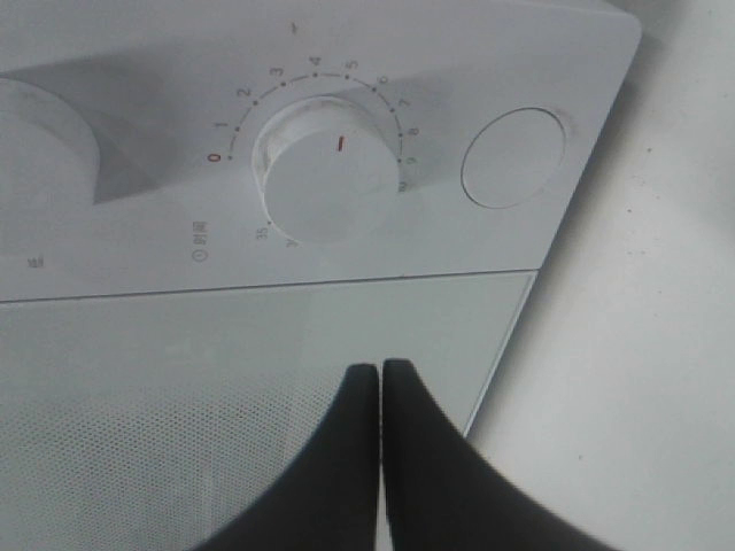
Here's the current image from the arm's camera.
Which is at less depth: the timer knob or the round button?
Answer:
the timer knob
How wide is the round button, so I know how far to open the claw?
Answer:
about 3.4 centimetres
